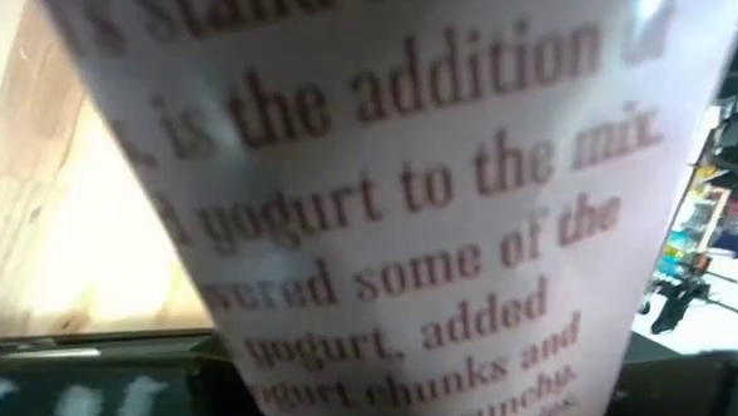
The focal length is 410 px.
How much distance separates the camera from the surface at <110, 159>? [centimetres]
approx. 25.7 cm

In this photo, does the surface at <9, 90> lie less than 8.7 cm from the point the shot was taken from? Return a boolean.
false

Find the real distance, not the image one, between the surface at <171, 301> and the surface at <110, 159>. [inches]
approx. 4.8 in

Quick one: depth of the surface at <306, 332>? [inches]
approx. 1.8 in

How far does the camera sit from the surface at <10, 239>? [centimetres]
approx. 23.2 cm

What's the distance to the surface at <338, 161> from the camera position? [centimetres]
approx. 4.0 cm

